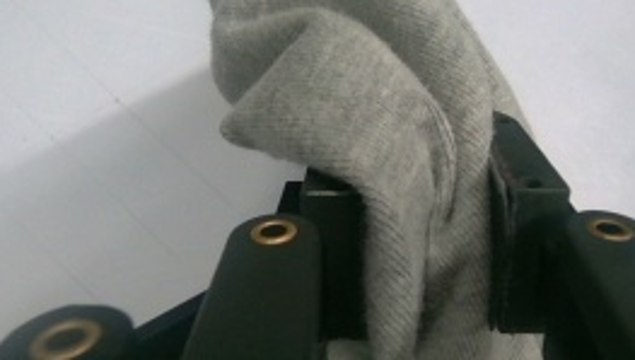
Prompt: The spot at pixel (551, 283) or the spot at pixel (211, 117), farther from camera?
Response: spot at pixel (211, 117)

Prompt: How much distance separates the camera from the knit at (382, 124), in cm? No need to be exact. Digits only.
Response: 9

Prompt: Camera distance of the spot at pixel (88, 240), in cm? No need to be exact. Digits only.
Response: 21

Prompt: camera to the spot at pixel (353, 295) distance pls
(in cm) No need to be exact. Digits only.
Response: 9

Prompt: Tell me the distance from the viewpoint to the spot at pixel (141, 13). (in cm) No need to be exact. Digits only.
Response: 26

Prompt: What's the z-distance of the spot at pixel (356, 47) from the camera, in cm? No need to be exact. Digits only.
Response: 9

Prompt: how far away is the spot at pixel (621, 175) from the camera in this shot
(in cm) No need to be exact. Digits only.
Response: 29

